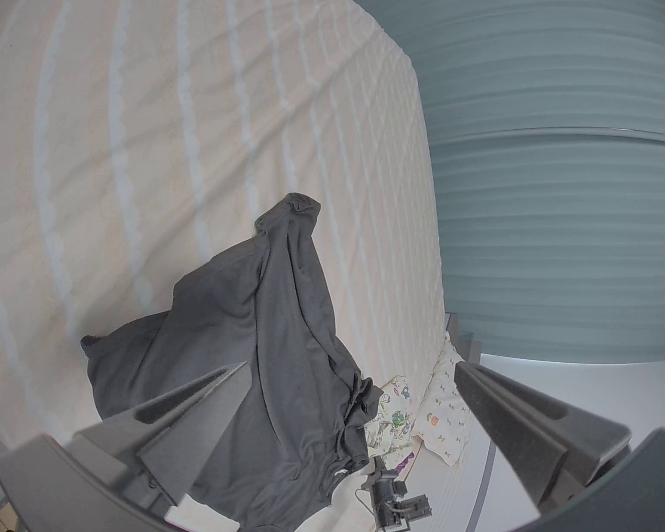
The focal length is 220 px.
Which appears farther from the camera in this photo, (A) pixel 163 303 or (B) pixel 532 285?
(B) pixel 532 285

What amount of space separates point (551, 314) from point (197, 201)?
195.5cm

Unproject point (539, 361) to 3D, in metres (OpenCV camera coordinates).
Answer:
(1.600, 0.775, 1.238)

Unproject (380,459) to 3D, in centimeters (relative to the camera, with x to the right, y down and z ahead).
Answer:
(11.2, 50.1, 45.8)

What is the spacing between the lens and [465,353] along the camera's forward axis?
148.3cm

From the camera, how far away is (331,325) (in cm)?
38.3

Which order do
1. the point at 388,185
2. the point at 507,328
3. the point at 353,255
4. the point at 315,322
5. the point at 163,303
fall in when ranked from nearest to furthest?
1. the point at 163,303
2. the point at 315,322
3. the point at 353,255
4. the point at 388,185
5. the point at 507,328

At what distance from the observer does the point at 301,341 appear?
0.34m

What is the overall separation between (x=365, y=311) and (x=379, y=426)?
1.070 feet

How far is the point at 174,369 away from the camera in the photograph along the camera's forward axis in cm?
19.6

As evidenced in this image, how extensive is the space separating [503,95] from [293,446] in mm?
1717

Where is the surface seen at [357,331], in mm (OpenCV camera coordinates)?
(53, 146, 481)

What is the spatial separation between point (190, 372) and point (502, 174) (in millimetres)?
1565

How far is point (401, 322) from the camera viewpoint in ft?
2.30

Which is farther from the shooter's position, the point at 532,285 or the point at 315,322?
the point at 532,285

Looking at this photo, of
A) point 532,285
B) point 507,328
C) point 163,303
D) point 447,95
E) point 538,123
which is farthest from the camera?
point 507,328

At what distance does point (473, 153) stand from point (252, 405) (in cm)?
152.5

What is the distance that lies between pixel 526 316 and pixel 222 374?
189.3 cm

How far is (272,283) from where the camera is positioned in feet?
0.94

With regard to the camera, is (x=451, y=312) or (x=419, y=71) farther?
(x=451, y=312)

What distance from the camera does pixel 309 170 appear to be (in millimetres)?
348

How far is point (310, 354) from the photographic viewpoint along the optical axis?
0.36 m

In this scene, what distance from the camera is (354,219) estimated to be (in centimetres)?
45.6
